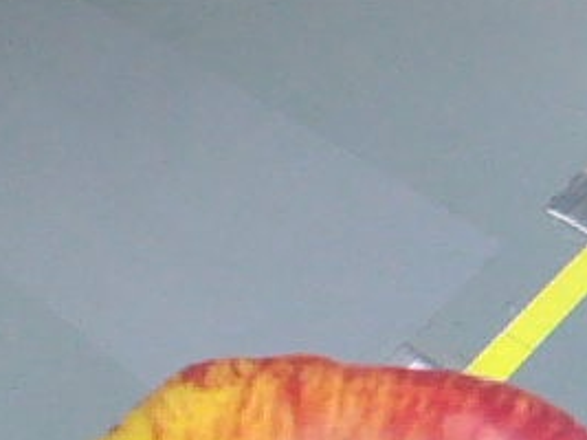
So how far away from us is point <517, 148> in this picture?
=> I'd say 1.76 m.
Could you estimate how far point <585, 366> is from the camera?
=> Looks like 1.46 m.
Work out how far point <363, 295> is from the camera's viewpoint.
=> Point <363, 295> sits about 1.59 m away.
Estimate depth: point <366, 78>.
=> Roughly 1.92 m.
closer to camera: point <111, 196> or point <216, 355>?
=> Point <216, 355> is nearer.
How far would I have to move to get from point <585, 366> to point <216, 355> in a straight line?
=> I get 0.52 m.
